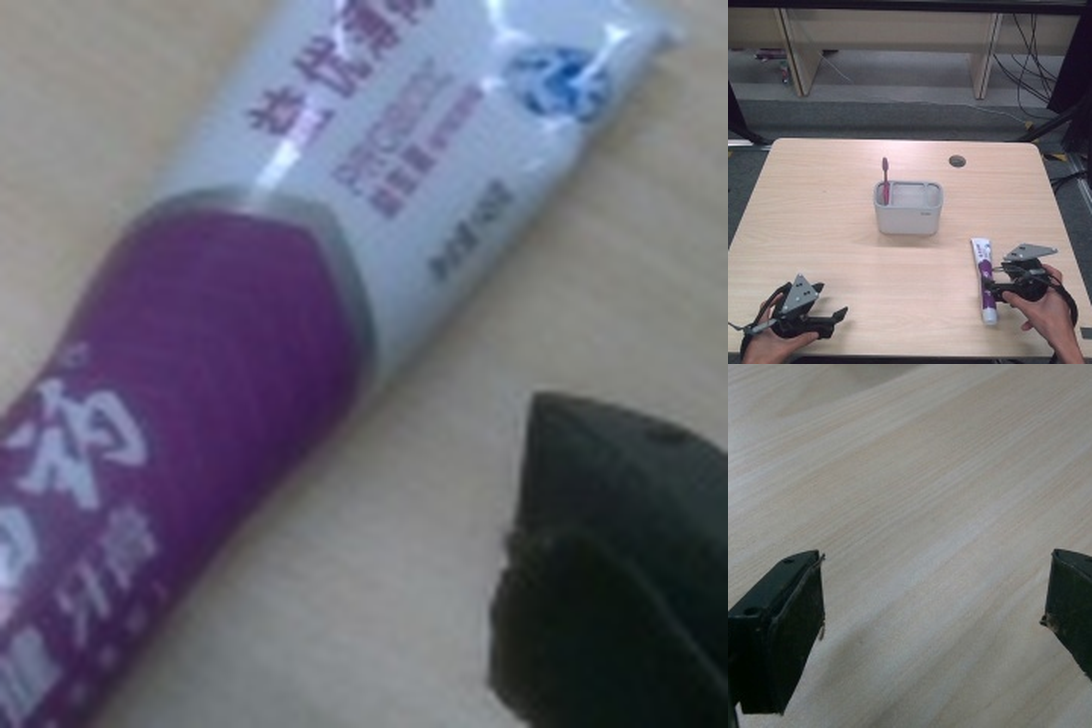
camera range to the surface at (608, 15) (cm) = 17.6
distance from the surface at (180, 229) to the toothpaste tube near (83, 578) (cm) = 3.9
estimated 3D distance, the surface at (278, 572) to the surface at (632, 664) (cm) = 6.8
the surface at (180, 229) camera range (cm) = 13.8
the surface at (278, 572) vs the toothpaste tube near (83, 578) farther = surface at (278, 572)
